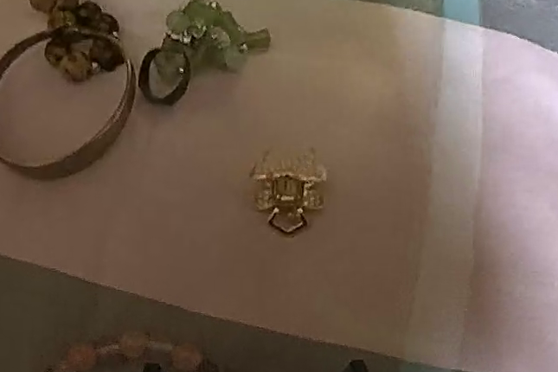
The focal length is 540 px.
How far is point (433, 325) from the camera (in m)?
0.142
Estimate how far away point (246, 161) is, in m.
0.164
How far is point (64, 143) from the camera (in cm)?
17.0
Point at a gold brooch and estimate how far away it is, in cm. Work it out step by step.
Position in the image: (292, 184)
Endpoints: (288, 160), (291, 234)
Span in the image = √((291 - 288)² + (234 - 160)²) = 74 px
Actual span ≈ 2.1 cm
Distance from the camera = focal length × actual span / span in the image = 540 × 2.1 / 74 = 15.3 cm
